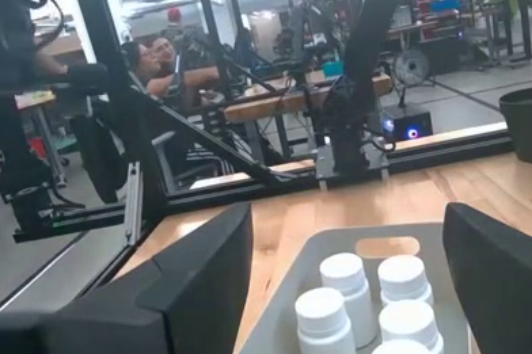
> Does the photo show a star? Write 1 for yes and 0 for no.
0
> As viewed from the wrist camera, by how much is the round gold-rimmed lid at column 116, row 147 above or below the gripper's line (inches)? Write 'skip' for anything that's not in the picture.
skip
